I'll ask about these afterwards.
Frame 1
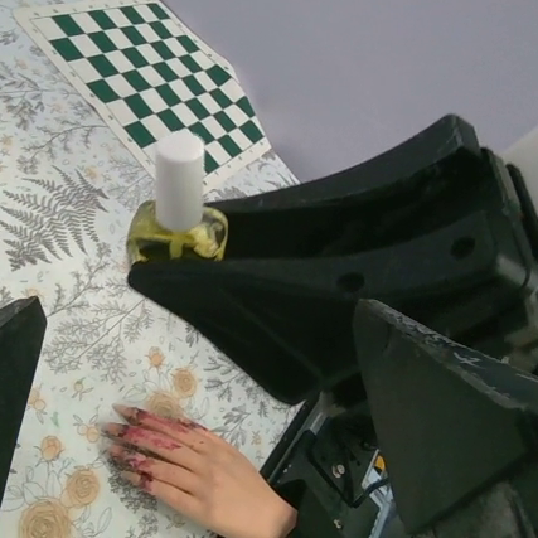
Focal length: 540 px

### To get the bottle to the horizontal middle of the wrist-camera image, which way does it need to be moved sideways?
Right

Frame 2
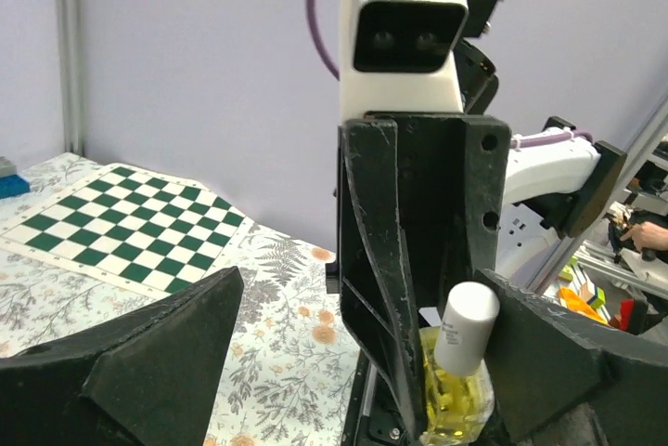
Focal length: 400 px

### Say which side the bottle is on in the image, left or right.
Right

